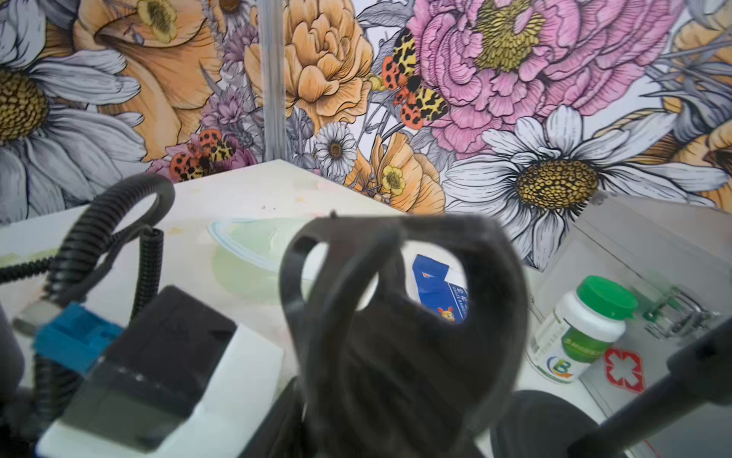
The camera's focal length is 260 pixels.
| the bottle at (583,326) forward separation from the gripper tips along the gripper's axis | 12 centimetres |
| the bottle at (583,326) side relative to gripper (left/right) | right |
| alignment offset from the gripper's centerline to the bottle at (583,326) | right: 21 centimetres / down: 9 centimetres |
